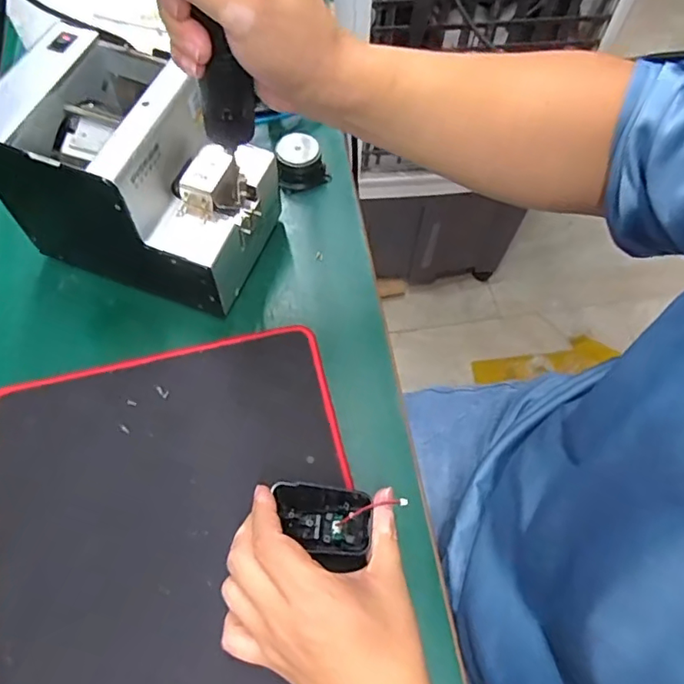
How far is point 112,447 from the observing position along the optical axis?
42.1 cm

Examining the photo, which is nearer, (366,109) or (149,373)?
(366,109)

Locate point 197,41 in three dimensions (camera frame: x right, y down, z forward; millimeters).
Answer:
(-78, -162, 305)

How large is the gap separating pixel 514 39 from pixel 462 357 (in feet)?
2.24

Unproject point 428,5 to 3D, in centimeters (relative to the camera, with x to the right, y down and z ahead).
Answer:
(10.9, -42.4, 71.9)

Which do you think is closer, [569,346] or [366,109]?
[366,109]

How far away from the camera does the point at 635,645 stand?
26.7 centimetres

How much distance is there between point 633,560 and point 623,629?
34mm

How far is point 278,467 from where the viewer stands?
0.42 m

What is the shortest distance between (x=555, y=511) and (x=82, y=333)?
399mm

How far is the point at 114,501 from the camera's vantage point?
0.40 m

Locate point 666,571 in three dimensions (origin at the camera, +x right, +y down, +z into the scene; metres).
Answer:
(0.155, 0.110, 0.263)

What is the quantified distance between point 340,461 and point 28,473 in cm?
23.4

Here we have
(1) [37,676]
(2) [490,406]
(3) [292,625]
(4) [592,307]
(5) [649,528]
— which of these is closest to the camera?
(5) [649,528]

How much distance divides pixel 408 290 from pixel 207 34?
1.03 metres

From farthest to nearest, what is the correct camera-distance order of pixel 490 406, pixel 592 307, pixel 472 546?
pixel 592 307 → pixel 490 406 → pixel 472 546

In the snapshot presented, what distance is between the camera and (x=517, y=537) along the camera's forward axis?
17.02 inches

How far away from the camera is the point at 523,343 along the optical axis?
1309 millimetres

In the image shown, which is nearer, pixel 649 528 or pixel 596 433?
pixel 649 528

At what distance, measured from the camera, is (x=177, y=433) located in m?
0.43

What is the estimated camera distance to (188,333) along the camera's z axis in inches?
18.30

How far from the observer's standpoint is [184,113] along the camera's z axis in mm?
427

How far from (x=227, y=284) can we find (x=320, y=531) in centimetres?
21.7
